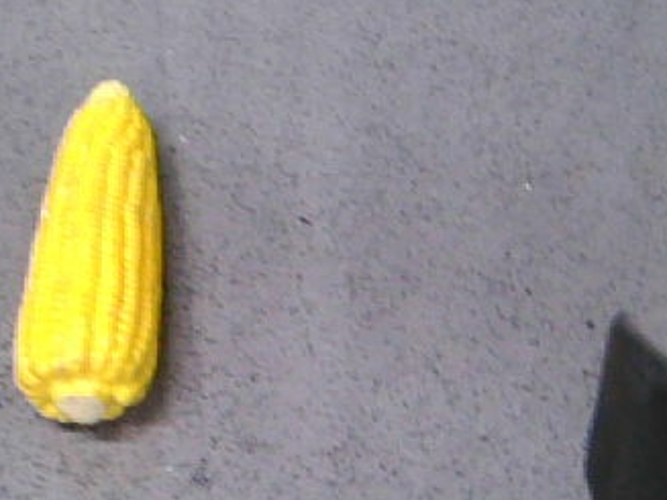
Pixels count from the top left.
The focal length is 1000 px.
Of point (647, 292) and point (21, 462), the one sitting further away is point (647, 292).
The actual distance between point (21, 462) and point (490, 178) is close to 0.244 m.
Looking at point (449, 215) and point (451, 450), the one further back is point (449, 215).
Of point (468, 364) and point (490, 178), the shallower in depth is point (468, 364).
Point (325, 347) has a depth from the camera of 0.403 m.
